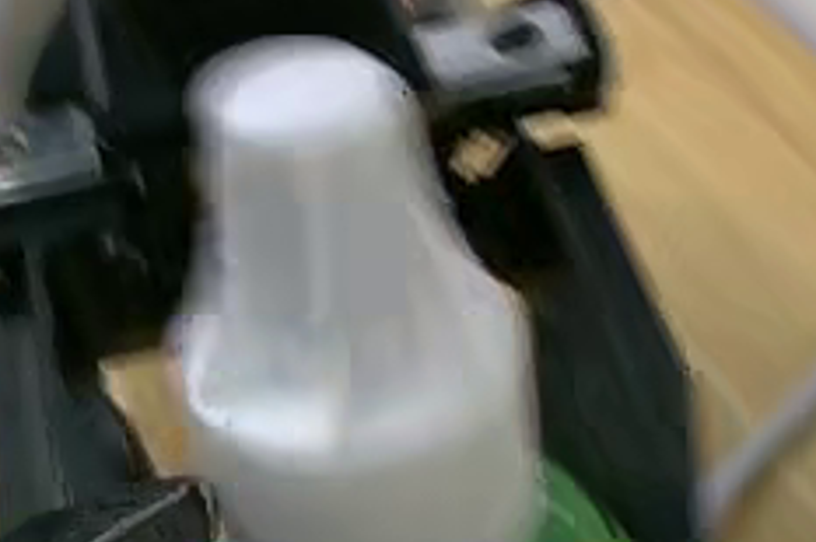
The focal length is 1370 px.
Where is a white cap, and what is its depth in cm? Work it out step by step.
Location: (351, 354)
Edge pixels: (183, 348), (522, 320)
Apparent size = sqrt((522 - 183)**2 + (348 - 320)**2) = 340 px
Physical size ~ 2.8 cm
Depth = focal length * physical size / apparent size = 1370 * 2.8 / 340 = 11.3 cm
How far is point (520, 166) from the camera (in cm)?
17.1
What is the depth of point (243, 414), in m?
0.108
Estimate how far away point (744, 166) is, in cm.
39.1
